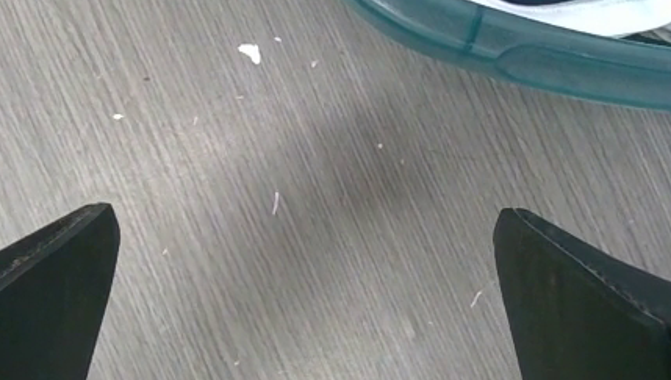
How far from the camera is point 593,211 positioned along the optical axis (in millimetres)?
297

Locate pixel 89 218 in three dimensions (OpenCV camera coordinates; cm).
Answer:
(-5.0, 0.6, 13.6)

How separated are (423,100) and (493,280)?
8.3cm

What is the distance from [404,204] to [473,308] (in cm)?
5.4

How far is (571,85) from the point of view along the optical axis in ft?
0.72

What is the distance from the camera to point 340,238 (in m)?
0.29

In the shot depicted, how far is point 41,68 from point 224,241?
108 mm

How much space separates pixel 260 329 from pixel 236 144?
0.261ft

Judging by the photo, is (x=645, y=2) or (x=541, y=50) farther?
(x=645, y=2)

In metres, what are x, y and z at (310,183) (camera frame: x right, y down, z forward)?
(-0.011, -0.003, 0.290)

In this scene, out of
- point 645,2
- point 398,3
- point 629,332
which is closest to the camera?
point 629,332

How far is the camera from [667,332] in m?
0.08

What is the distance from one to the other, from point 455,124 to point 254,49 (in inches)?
3.63

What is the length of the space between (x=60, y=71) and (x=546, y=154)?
21.2cm

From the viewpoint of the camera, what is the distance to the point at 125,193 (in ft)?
0.94

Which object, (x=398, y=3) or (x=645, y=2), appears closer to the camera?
(x=398, y=3)

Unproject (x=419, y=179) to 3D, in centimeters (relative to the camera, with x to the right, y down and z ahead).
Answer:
(3.6, -0.5, 29.2)

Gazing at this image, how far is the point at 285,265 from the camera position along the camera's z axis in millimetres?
292

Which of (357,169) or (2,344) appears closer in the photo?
(2,344)

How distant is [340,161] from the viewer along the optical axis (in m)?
0.29

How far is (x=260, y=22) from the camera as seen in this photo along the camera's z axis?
0.28m

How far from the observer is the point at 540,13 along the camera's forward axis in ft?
0.84

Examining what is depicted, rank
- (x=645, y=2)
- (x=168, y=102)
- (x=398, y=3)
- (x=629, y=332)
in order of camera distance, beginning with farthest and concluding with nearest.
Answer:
1. (x=168, y=102)
2. (x=645, y=2)
3. (x=398, y=3)
4. (x=629, y=332)
